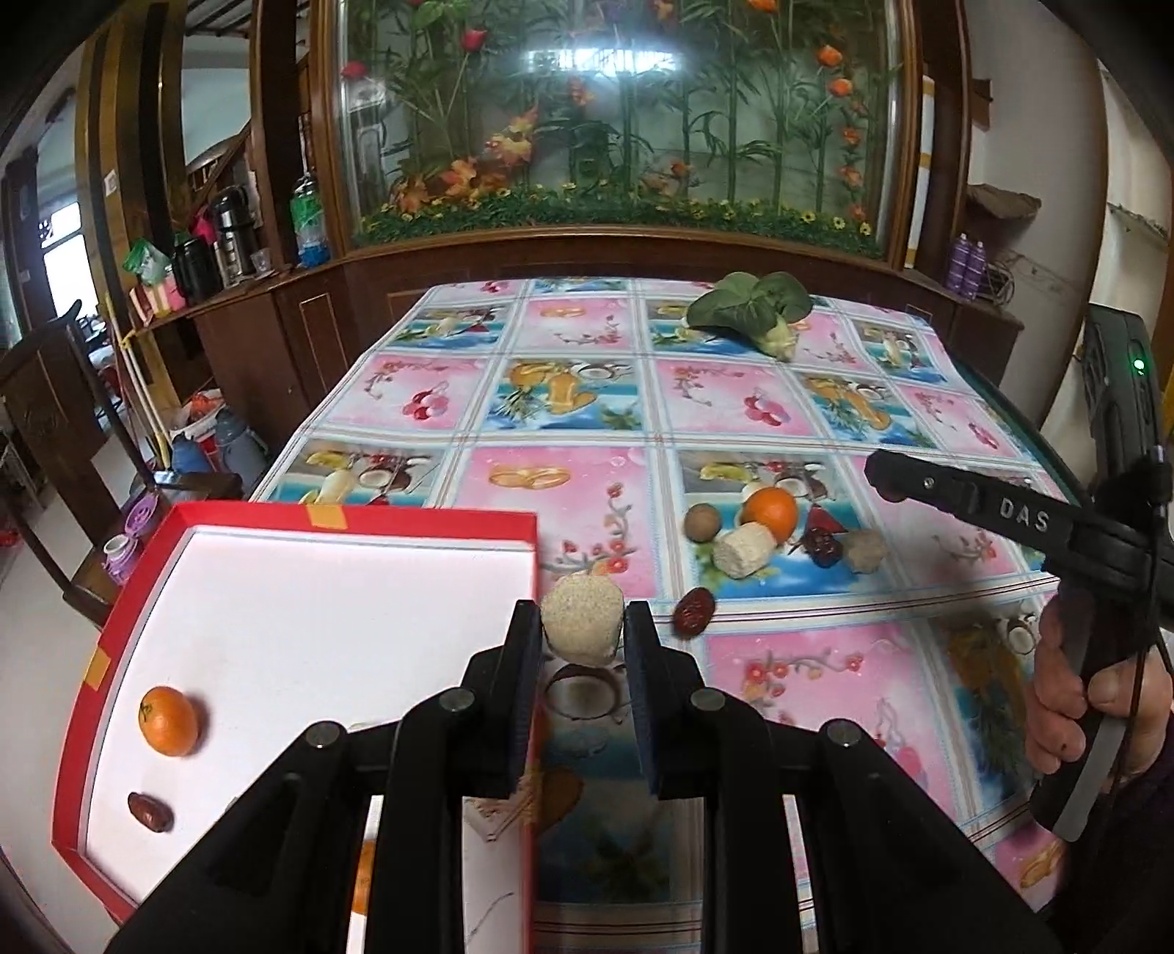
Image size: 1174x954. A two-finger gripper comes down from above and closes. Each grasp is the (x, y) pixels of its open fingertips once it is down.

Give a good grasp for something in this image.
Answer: [[660, 598], [726, 638]]

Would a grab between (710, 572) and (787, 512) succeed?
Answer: Yes

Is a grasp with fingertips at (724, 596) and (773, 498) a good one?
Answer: Yes

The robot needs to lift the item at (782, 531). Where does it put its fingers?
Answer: [[732, 512], [795, 550]]

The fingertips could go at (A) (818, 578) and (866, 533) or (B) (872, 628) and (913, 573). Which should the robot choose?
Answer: A

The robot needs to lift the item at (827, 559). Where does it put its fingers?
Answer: [[843, 522], [861, 585]]

